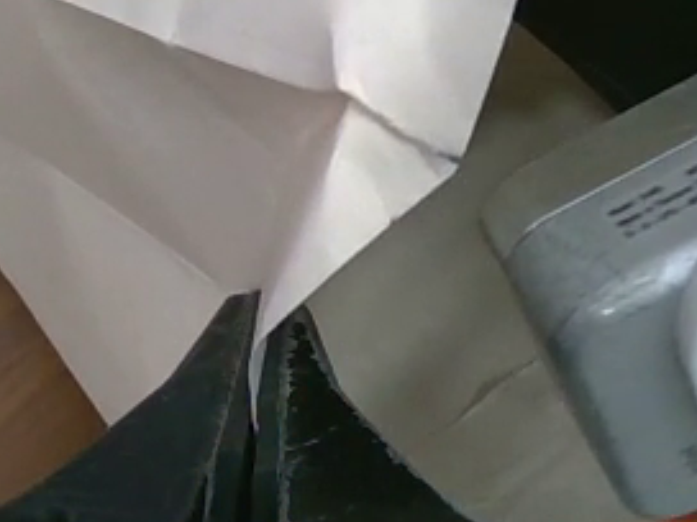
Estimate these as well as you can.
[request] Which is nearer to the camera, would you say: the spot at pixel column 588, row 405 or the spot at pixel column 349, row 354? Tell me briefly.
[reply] Should be the spot at pixel column 588, row 405.
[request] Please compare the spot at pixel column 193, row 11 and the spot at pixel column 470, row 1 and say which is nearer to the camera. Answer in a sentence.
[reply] The spot at pixel column 470, row 1 is nearer.
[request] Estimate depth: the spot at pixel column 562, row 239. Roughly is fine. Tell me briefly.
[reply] Estimated at 10 cm.
